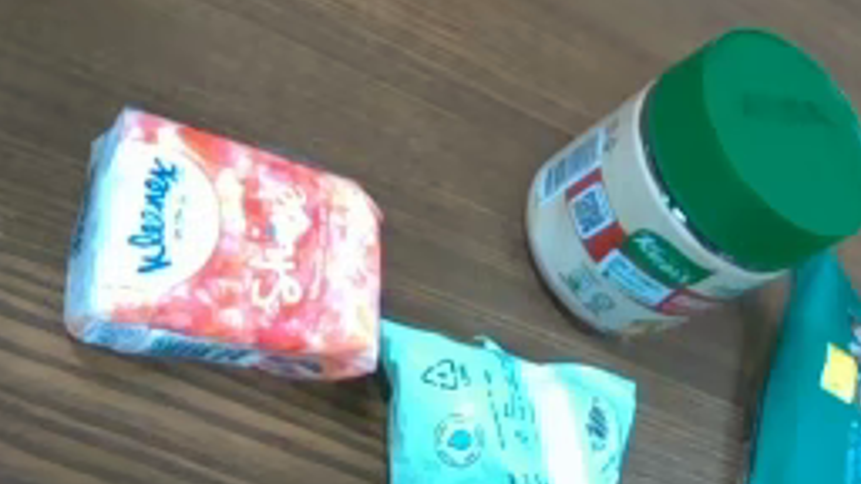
Splitting the image with a vertical line between the green-lidded jar and the red tissue pack, is the green-lidded jar in the right or left part? Answer in JSON.
=> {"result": "right"}
On a centred gripper, which side is a bumper pad against the red tissue pack least needed, right or left? Answer in JSON.
=> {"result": "right"}
